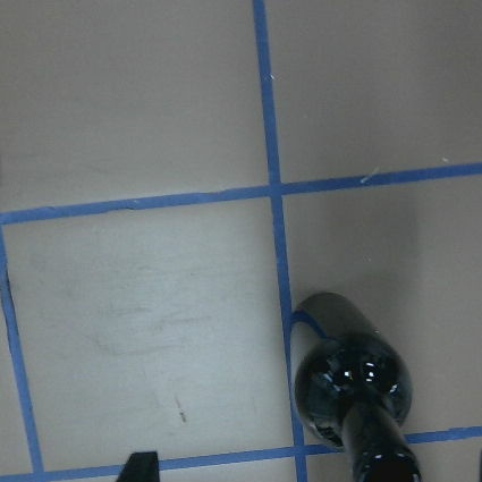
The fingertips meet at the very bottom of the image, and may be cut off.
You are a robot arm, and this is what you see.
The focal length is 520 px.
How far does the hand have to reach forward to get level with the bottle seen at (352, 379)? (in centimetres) 11.7 centimetres
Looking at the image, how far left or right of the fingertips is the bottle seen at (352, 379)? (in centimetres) Right: 2.8 centimetres
